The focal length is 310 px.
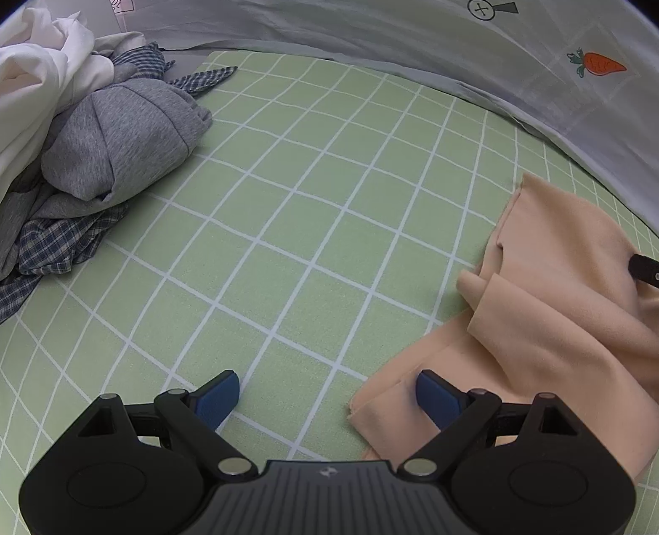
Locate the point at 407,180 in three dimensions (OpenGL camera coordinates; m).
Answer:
(0.057, 0.065, -0.220)

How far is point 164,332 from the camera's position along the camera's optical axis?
0.519ft

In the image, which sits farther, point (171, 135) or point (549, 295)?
point (171, 135)

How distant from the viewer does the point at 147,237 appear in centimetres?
18.8

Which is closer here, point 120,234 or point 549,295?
point 549,295

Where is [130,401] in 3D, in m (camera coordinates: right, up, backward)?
(-0.112, -0.072, -0.138)

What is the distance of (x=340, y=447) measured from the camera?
0.135 metres

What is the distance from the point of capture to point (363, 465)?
57mm

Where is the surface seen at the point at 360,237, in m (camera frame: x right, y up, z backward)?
(0.019, 0.018, -0.194)

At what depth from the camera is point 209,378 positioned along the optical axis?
5.83 inches

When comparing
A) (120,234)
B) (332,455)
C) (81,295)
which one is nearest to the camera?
(332,455)

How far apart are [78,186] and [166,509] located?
0.585ft

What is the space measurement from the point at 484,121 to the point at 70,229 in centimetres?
37.9

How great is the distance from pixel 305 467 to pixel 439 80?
367 mm

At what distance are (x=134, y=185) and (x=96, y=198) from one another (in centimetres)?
2.7

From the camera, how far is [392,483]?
51mm

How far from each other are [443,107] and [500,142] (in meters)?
0.067

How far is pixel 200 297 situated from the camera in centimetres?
17.0

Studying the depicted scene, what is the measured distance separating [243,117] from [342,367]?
22.5 cm

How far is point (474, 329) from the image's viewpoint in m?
0.153

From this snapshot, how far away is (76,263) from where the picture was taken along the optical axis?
0.177 metres

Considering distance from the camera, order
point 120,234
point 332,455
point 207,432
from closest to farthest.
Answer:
1. point 207,432
2. point 332,455
3. point 120,234

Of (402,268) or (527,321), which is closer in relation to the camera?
(527,321)
